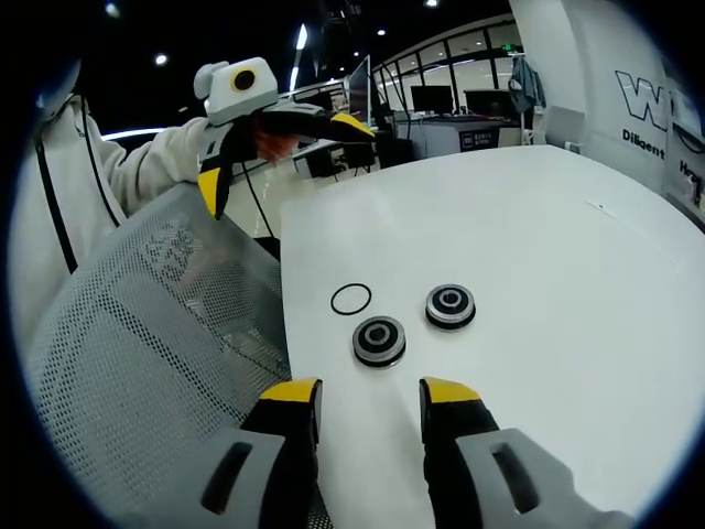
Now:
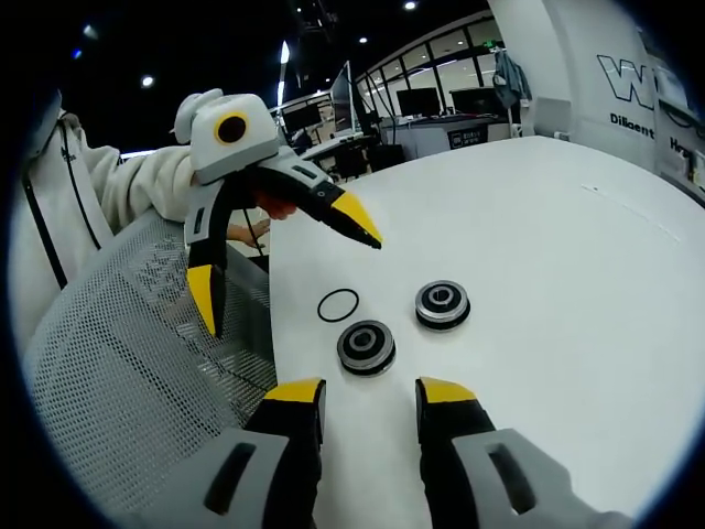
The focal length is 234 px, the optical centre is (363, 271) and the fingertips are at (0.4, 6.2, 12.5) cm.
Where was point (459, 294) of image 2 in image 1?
[467, 299]
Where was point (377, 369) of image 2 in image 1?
[389, 362]
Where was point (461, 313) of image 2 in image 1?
[467, 316]
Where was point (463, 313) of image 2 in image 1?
[469, 316]
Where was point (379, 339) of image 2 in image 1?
[393, 335]
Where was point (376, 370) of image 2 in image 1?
[387, 363]
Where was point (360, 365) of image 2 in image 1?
[374, 357]
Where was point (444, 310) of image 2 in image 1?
[452, 312]
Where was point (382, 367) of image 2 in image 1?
[393, 361]
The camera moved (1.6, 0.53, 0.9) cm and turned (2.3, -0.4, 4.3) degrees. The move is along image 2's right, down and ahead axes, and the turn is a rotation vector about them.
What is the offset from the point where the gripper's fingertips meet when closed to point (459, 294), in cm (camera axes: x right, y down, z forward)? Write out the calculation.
In image 1: (467, 299)
Lens distortion: too large to triangulate
Estimated depth ≈ 17.1 cm
Right of the camera ≈ 7.5 cm
Down from the camera ≈ 1.8 cm
Offset = (right, down, depth) - fingertips = (7.5, 1.8, 17.1) - (0.4, 6.2, 12.5) = (7.1, -4.4, 4.6) cm
Between the fingers? no
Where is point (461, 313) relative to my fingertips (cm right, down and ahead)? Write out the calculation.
In image 1: (467, 316)
Lens distortion: too large to triangulate
Estimated depth ≈ 16.1 cm
Right of the camera ≈ 7.2 cm
Down from the camera ≈ 3.1 cm
Offset = (right, down, depth) - fingertips = (7.2, 3.1, 16.1) - (0.4, 6.2, 12.5) = (6.8, -3.1, 3.6) cm
Between the fingers? no
